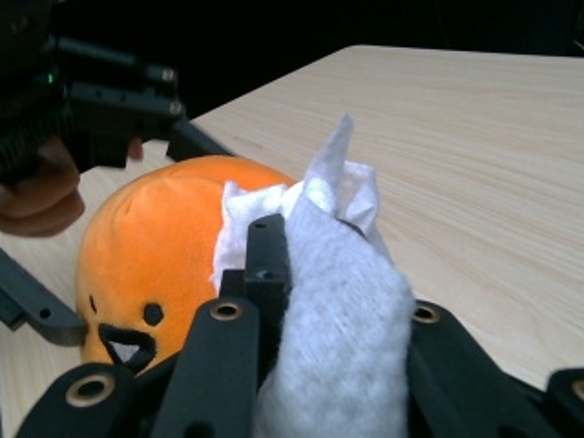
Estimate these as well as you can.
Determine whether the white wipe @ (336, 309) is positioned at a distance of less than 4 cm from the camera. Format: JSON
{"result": false}

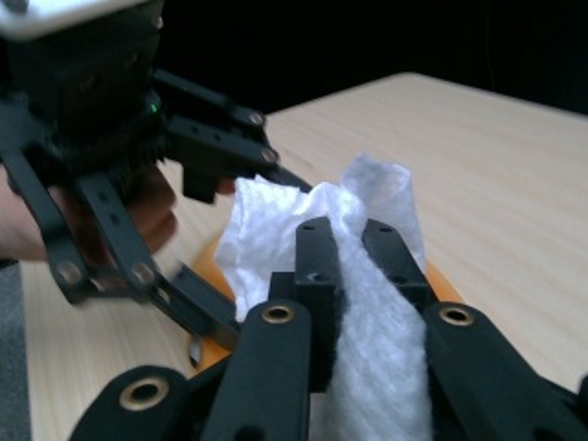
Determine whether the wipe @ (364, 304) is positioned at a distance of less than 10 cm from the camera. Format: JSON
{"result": true}

